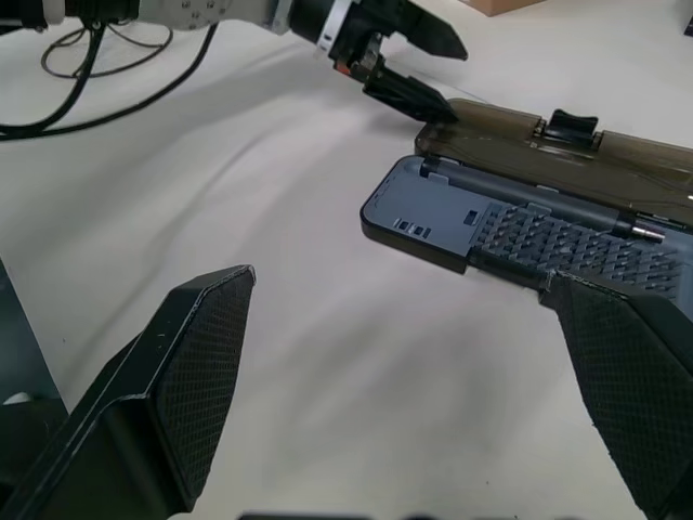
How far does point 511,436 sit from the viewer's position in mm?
200

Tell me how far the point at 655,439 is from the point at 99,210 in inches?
14.51

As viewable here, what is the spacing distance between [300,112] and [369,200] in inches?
5.78

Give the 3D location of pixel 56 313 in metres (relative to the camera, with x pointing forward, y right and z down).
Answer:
(0.274, -0.185, 0.036)

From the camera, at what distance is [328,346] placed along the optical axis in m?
0.240

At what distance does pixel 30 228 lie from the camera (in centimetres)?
33.1

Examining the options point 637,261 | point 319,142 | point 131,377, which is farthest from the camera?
point 319,142

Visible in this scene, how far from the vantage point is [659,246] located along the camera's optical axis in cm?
25.6

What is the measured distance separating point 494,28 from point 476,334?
1.365ft

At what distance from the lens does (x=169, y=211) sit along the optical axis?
1.074ft

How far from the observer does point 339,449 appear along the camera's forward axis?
20.3cm

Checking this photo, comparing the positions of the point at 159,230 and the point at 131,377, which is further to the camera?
the point at 159,230

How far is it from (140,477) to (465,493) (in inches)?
6.58

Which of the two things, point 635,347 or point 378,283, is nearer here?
point 635,347

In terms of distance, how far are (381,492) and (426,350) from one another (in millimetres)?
75

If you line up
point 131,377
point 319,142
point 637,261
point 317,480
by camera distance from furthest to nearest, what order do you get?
point 319,142
point 637,261
point 317,480
point 131,377

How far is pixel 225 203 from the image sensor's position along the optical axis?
32.7 centimetres

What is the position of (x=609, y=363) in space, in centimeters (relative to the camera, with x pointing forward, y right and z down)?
(7.8, 5.0, 1.9)

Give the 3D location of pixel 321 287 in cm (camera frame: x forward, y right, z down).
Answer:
(26.8, -1.3, 1.8)

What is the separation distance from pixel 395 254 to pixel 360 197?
6.1cm

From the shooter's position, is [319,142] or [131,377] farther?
[319,142]

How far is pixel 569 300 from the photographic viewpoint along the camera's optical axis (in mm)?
94

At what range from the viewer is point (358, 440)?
0.205 metres
